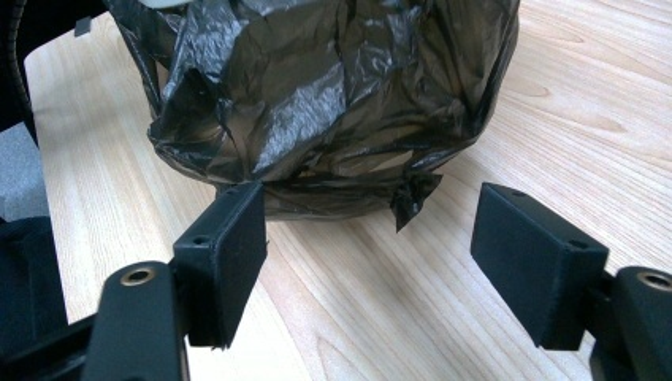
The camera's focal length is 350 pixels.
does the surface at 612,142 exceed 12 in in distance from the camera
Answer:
No
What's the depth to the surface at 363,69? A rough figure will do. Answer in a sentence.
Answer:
The surface at 363,69 lies at roughly 10 cm from the camera.
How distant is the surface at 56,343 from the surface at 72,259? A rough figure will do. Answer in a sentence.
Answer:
The distance from the surface at 72,259 to the surface at 56,343 is 24 cm.
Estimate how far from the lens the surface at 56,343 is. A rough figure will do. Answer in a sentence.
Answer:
The distance from the camera to the surface at 56,343 is 6 cm.
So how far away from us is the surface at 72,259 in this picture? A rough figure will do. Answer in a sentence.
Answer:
Looking through the camera, the surface at 72,259 is about 25 cm away.
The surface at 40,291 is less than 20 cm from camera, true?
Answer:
No
